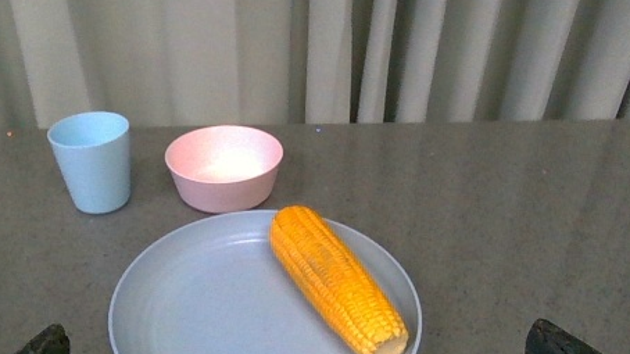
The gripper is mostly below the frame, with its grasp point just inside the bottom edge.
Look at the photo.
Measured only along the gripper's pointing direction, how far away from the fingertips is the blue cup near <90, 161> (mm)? It's 391 millimetres.
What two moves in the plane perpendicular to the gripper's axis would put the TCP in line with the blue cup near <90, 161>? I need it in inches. Go 6.2 inches to the left and 5.7 inches down.
